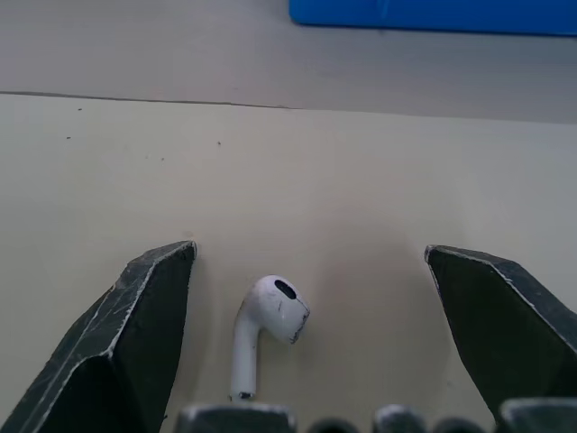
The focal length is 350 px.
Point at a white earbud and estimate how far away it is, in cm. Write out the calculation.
Location: (273, 306)
Opposite edges: (230, 398), (288, 282)
Apparent size = sqrt((288 - 230)^2 + (398 - 282)^2) = 130 px
Actual size ≈ 3.2 cm
Distance = focal length * actual size / apparent size = 350 * 3.2 / 130 = 8.6 cm
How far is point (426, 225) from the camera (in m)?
0.111
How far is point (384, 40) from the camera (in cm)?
17.9
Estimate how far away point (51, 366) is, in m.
0.056
